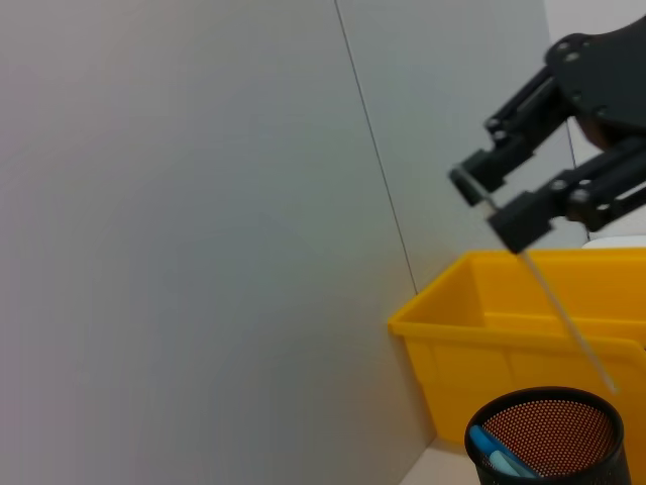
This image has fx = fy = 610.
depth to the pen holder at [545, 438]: 36.9 cm
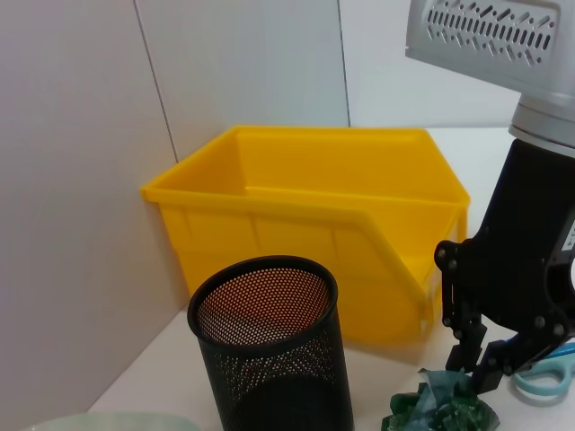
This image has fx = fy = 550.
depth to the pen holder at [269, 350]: 26.1 cm
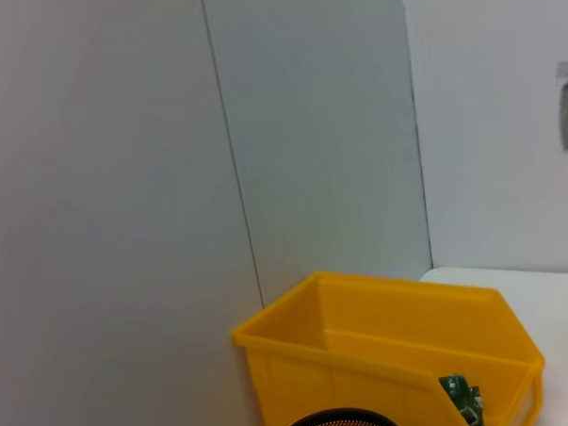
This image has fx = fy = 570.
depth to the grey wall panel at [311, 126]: 58.6 cm
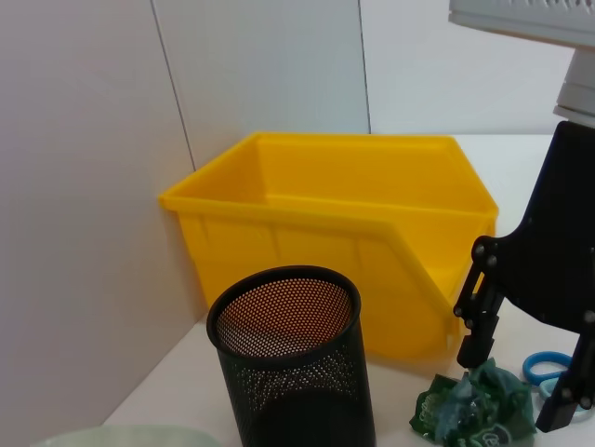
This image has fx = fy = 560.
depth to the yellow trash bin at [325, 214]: 35.5 cm
